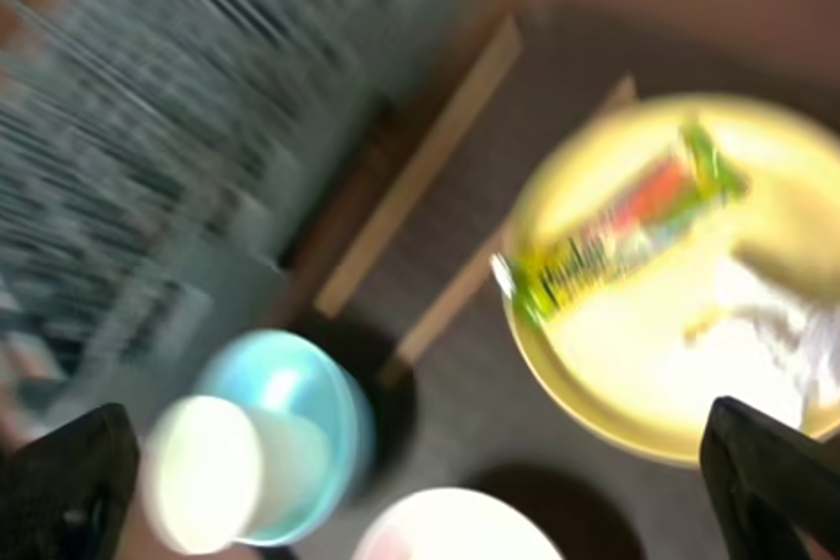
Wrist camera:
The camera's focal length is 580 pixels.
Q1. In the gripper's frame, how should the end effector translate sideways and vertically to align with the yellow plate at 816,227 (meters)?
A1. 0.200 m right, then 0.039 m down

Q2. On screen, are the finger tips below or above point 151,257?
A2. below

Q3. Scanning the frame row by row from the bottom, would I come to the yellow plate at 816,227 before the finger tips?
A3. no

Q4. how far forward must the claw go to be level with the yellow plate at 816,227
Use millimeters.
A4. 189 mm

